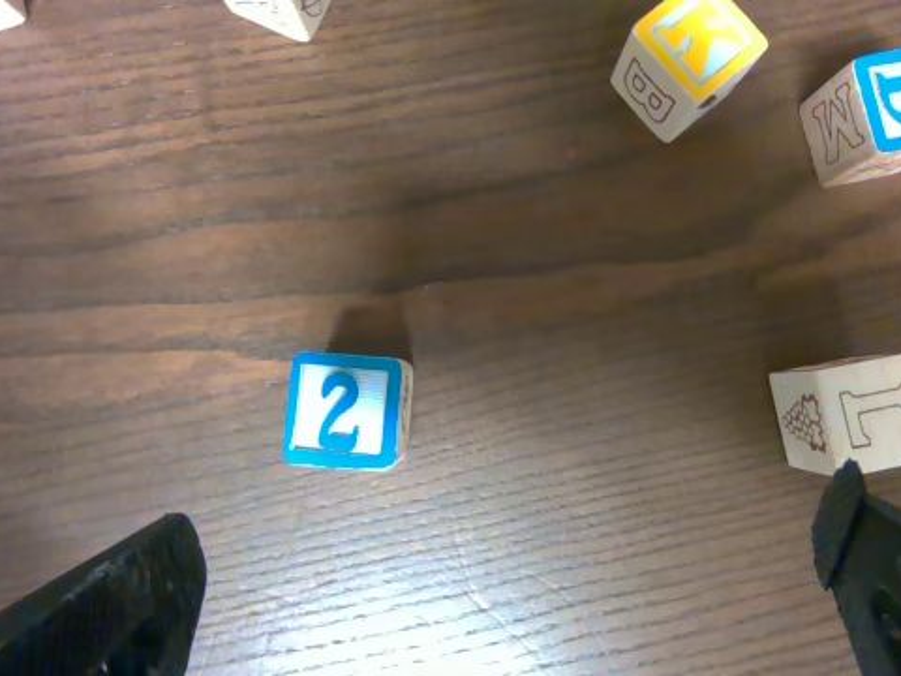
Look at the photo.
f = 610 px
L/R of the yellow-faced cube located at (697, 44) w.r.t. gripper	right
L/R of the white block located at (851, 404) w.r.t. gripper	right
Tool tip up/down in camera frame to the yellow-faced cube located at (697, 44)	up
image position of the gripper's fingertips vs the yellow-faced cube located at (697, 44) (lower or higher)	lower
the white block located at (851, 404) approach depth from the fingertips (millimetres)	75
